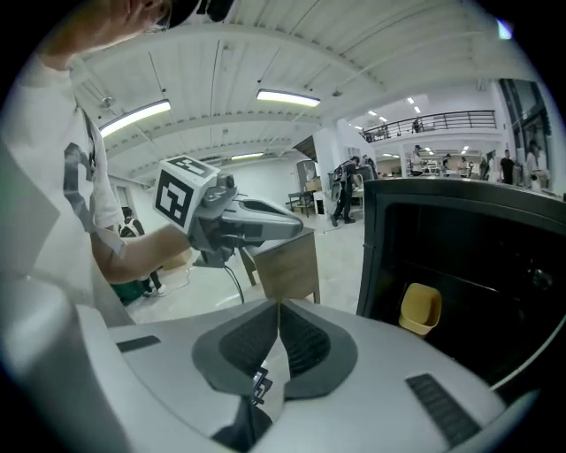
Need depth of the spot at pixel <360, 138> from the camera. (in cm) 352.8 centimetres.
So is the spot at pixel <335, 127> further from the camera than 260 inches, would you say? No.
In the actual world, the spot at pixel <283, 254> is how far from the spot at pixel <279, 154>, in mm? 4834 millimetres.
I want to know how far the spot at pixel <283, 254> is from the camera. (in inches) 34.5 inches.
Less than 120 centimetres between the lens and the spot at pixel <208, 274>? No.
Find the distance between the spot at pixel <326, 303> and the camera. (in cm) 120.5 centimetres.
